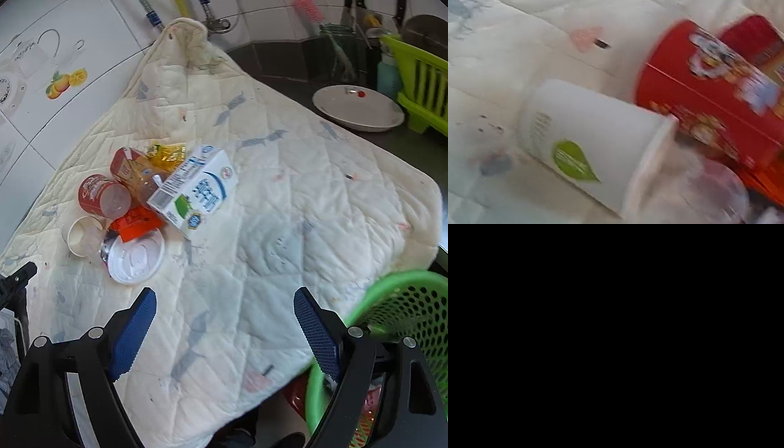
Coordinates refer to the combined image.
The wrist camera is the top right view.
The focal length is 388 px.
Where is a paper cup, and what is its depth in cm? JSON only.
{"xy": [591, 147], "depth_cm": 21.8}
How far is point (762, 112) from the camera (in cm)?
23.4
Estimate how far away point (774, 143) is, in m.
0.233
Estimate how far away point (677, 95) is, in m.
0.251
